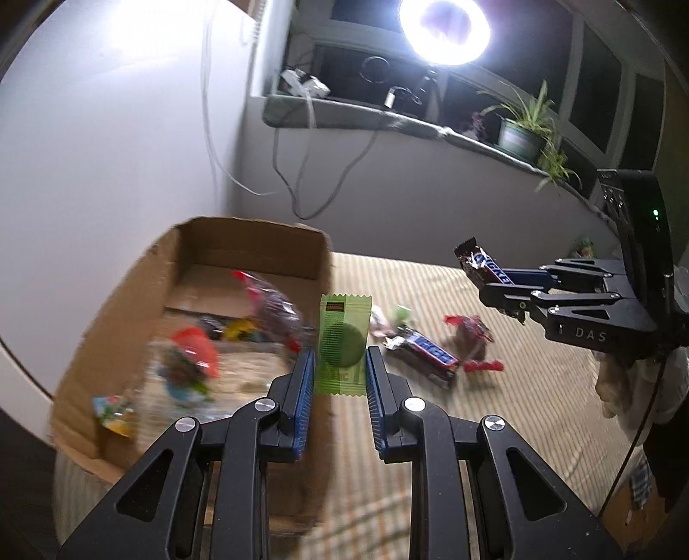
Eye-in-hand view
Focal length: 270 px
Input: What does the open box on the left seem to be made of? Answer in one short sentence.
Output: It seems to be made of brown cardboard.
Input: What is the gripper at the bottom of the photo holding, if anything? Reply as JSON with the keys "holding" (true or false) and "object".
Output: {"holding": true, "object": "small green wrapped packet"}
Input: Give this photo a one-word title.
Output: Sorting
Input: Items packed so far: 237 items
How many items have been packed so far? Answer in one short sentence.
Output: So far, 237 items have been packed.
Input: Tell me the distance from the viewpoint to the potted green plant at [524, 129]. Use inches. No need to be exact. Leave out the unit.
Output: 21
